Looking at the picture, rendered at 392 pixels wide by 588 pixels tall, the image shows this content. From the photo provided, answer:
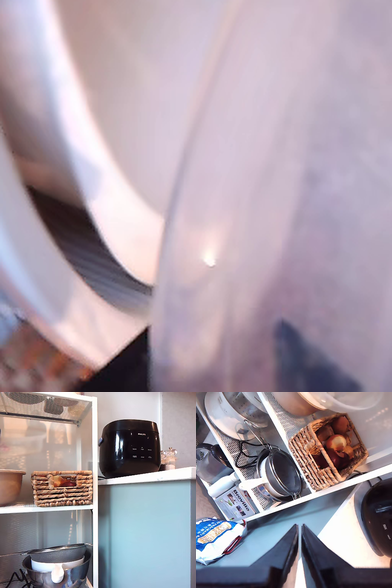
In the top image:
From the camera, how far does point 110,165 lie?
16.0 centimetres

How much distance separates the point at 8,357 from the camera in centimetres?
28.7

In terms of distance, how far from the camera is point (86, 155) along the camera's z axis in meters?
0.152

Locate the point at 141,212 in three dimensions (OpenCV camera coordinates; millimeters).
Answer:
(-14, 4, 173)

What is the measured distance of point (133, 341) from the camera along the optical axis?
121 mm

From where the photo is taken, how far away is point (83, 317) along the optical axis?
0.146 meters

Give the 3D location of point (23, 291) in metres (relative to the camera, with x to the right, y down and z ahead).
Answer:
(-0.032, 0.018, 0.130)

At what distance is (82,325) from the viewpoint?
0.478 ft

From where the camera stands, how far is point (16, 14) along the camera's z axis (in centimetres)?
13.5

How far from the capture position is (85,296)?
0.146 m

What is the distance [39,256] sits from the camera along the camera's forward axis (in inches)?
5.11

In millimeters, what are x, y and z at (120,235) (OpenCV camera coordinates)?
(-18, 10, 168)
